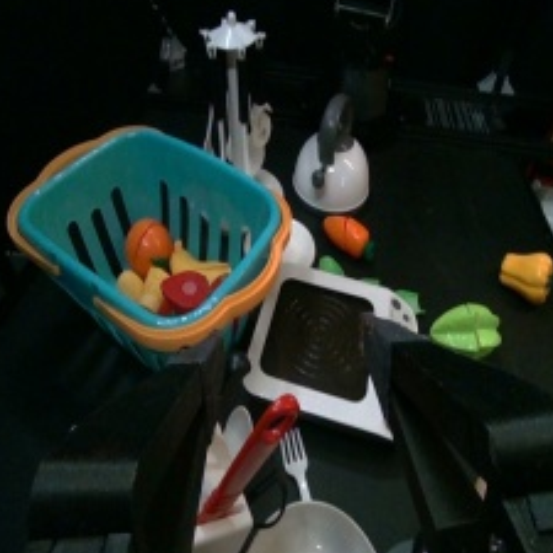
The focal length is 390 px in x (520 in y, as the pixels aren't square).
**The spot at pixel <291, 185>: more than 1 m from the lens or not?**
No.

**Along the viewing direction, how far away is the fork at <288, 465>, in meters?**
It's about 0.384 m away.

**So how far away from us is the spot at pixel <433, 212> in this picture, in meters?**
0.610 m.

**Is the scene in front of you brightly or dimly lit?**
Rather dimly lit.

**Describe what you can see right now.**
Toy kitchen items are spread over a dark surface, including a teal basket holding pretend food, a white kettle, a toy stove, utensils and some loose toy vegetables.

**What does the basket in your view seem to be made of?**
Plastic.

